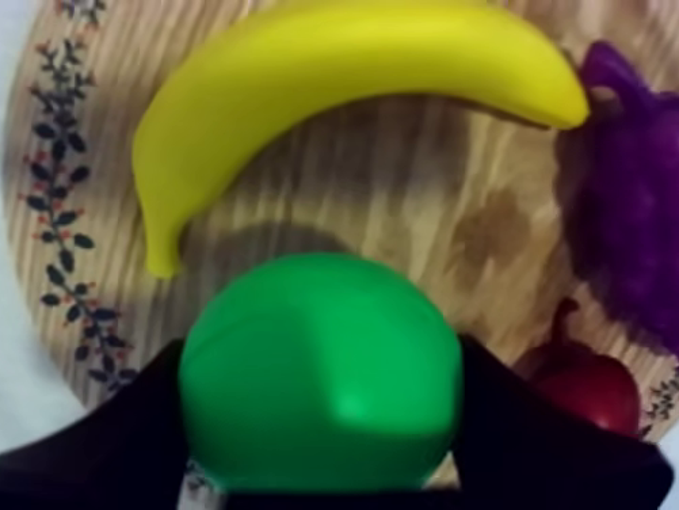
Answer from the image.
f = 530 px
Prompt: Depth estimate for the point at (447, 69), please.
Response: 14.3 centimetres

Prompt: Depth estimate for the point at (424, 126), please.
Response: 17.8 centimetres

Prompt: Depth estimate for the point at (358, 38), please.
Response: 13.5 centimetres

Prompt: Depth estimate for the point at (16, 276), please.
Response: 16.8 centimetres

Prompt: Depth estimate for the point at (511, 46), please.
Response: 14.2 centimetres

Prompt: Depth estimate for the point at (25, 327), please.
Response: 18.5 centimetres

